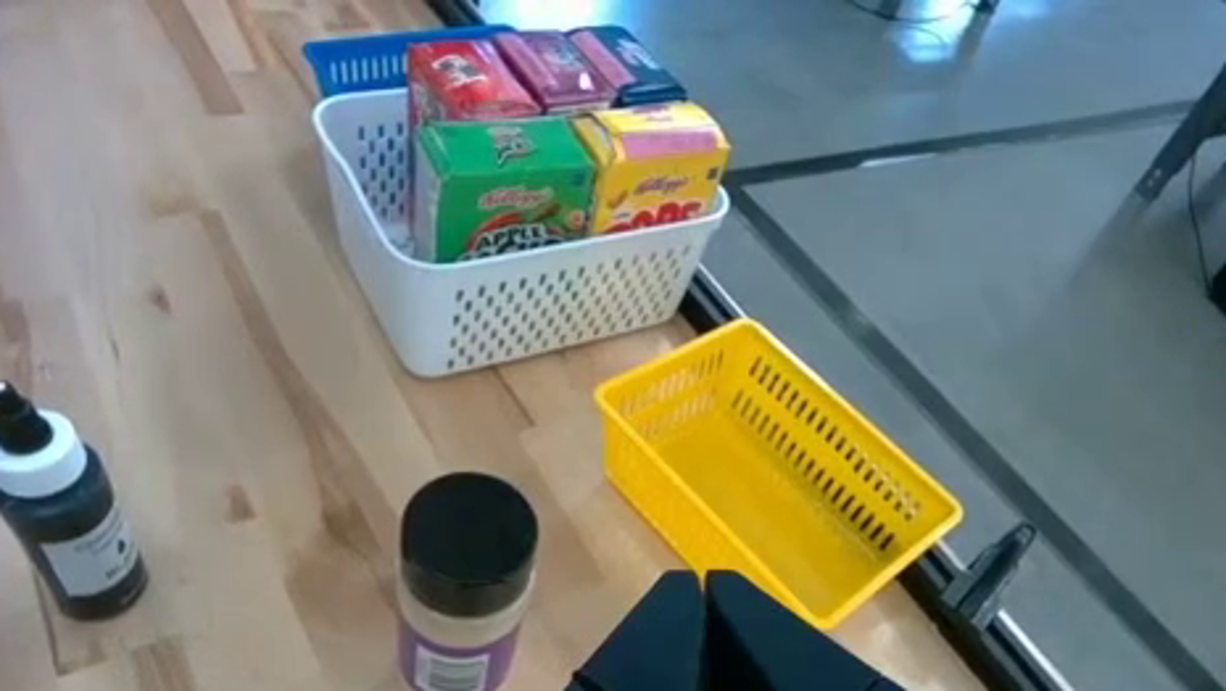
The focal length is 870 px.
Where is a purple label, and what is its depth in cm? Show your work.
Position in the image: (452, 673)
Opposite edges: (400, 660), (510, 666)
Size in pixels = sqrt((510 - 400)^2 + (666 - 660)^2) = 110 px
Actual size ≈ 4.1 cm
Distance = focal length * actual size / size in pixels = 870 * 4.1 / 110 = 32.4 cm
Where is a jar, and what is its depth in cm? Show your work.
Position in the image: (470, 523)
Opposite edges: (396, 592), (525, 602)
Size in pixels = sqrt((525 - 396)^2 + (602 - 592)^2) = 129 px
Actual size ≈ 4.3 cm
Distance = focal length * actual size / size in pixels = 870 * 4.3 / 129 = 29.0 cm
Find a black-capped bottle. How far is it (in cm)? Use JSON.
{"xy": [48, 483], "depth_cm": 28.0}
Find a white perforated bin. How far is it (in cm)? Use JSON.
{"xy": [489, 312], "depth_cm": 42.5}
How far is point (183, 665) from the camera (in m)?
0.340
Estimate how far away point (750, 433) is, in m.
0.471
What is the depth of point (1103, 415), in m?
1.928
